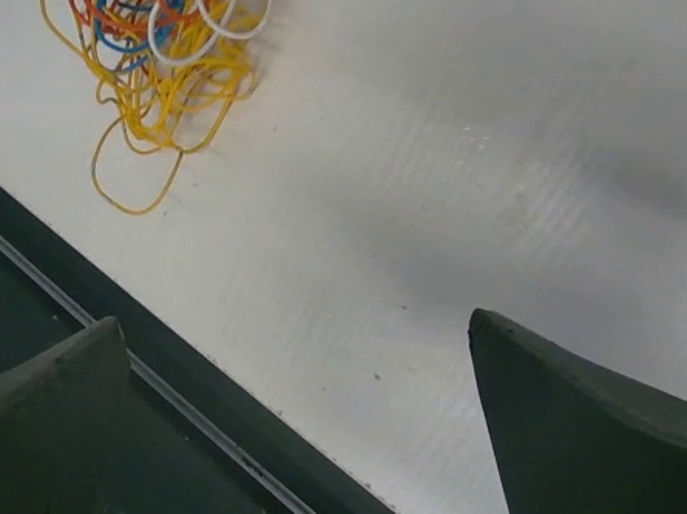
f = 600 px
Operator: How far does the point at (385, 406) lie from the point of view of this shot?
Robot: ~22.4 centimeters
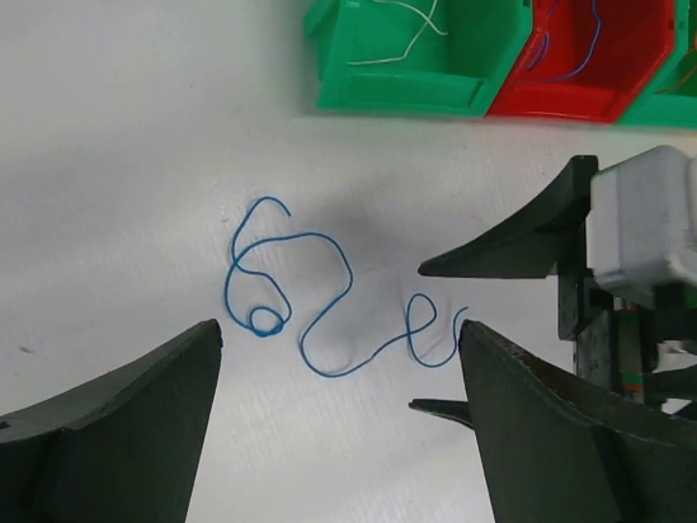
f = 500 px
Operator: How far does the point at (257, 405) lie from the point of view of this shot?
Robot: ~32.4 centimeters
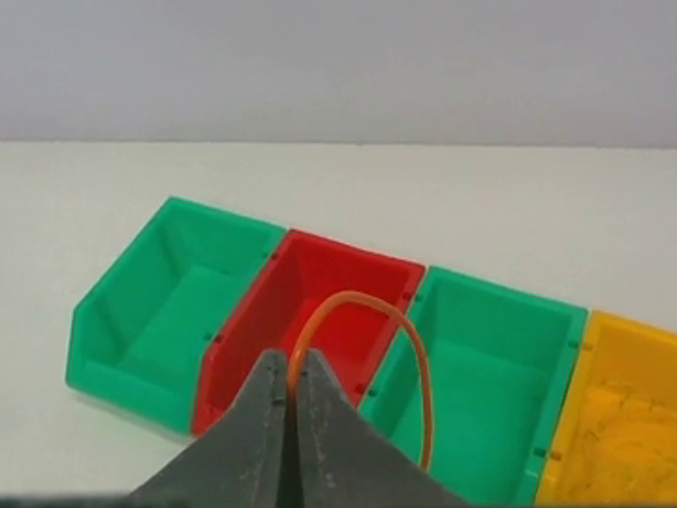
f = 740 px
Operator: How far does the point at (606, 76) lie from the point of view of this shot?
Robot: ~71.1 centimeters
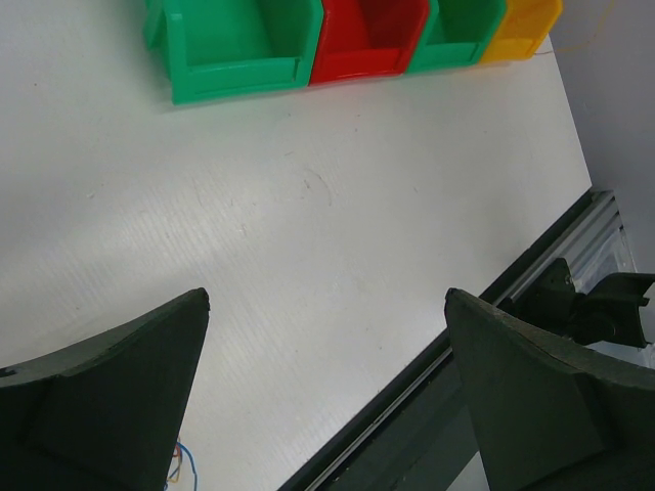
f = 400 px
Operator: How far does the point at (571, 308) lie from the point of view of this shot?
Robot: ~51.4 centimeters
